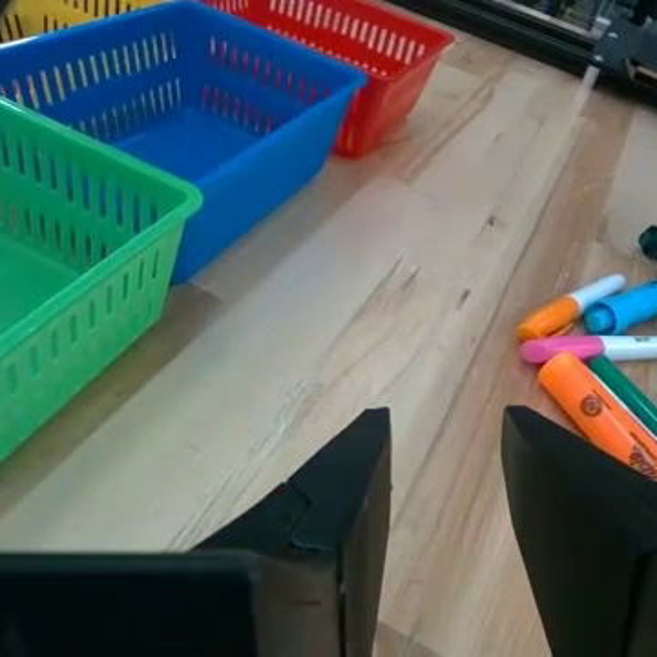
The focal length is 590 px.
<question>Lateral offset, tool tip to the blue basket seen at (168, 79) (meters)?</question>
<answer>left 0.136 meters</answer>
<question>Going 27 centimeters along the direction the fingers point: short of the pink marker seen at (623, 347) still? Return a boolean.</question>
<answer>false</answer>
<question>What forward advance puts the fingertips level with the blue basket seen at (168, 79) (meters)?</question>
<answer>0.251 meters</answer>
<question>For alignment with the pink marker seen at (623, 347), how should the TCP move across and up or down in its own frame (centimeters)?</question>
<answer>right 9.2 centimeters; down 4.2 centimeters</answer>
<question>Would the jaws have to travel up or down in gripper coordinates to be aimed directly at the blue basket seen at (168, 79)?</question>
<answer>up</answer>
